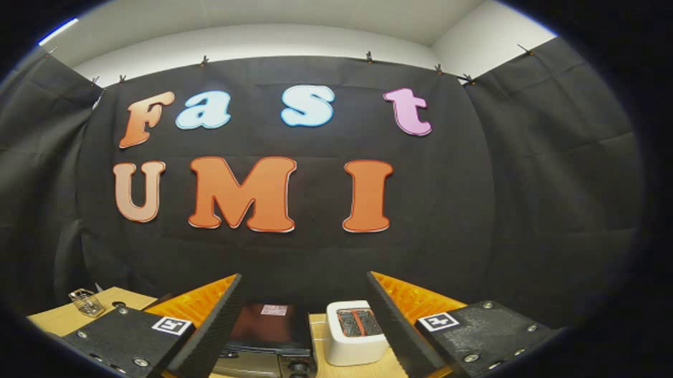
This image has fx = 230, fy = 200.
The camera sees point x=133, y=194 at a depth of 61cm.
Point x=163, y=138 and point x=383, y=205 are 79cm apart.
In camera coordinates, point x=163, y=138 has a depth of 64cm.
The camera sees point x=383, y=205 at a depth of 71cm.
Point x=148, y=199 has a depth from the camera of 62cm.
Judging by eye, point x=444, y=215 is 75cm from the camera.
